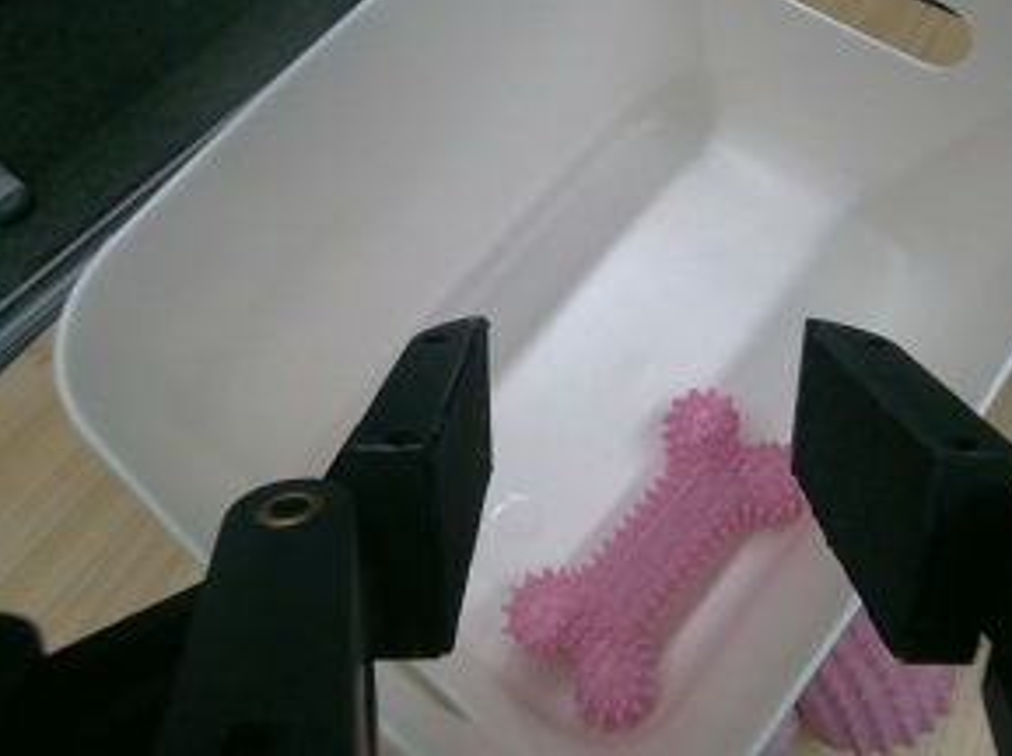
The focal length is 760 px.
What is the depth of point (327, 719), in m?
0.05
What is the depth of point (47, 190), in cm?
116.0
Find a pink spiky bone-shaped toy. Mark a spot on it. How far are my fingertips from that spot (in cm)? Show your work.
Where the fingertips would meet: pixel (636, 387), depth ≈ 11.4 cm
Pink spiky bone-shaped toy: pixel (583, 610), depth ≈ 25.4 cm
Ahead = object depth - fingertip depth = 25.4 - 11.4 = 14.0 cm
Right of the fingertips ≈ -0.6 cm
Down from the fingertips ≈ 8.4 cm
Distance = sqrt(ahead^2 + right^2 + down^2) = sqrt(14.0^2 + (-0.6)^2 + 8.4^2) = 16.3 cm
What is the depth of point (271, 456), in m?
0.26
